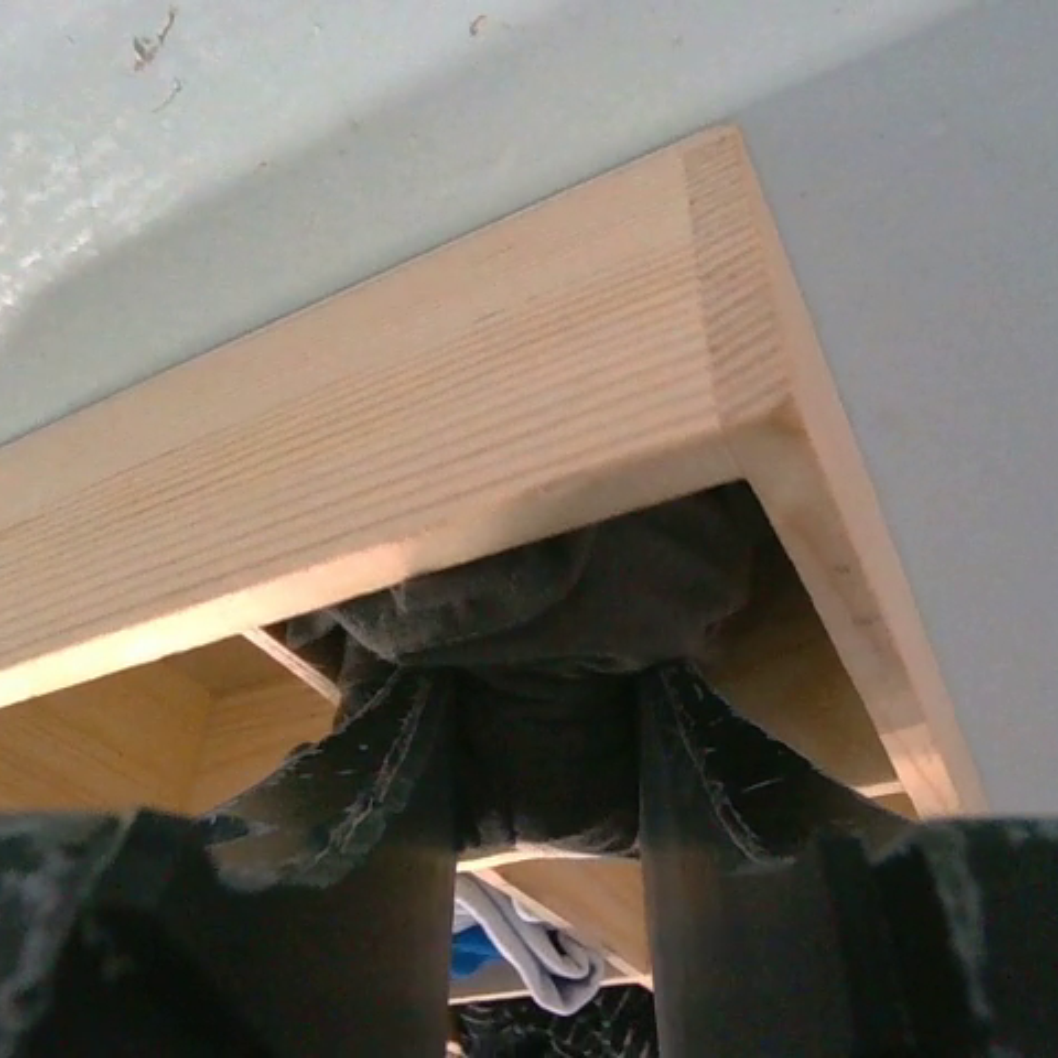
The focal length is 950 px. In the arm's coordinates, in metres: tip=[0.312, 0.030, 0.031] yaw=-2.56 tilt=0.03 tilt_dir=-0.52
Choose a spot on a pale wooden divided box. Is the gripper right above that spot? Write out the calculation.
Pale wooden divided box: at (571, 373)
Going straight down, the gripper lands at: (553, 642)
Error right in the image: about 0.002 m
Error up in the image: about 0.060 m
Image right, in the arm's axes = (cos(yaw), sin(yaw)) = (cos(-2.56), sin(-2.56)) = (-0.836, -0.549)
Image up, in the arm's axes = (-sin(yaw), cos(yaw)) = (0.549, -0.836)
Move = error right * image right + error up * image up = 0.002 * (-0.836, -0.549) + 0.060 * (0.549, -0.836) = (0.031, -0.051) m
Goal = tip + move = (0.312, 0.030) + (0.031, -0.051) = (0.343, -0.021) m
Distance to move = sqrt(0.031^2 + (-0.051)^2) = 0.060 m
Lined up (within 0.02 m)? 0.060 >= 0.02, so no
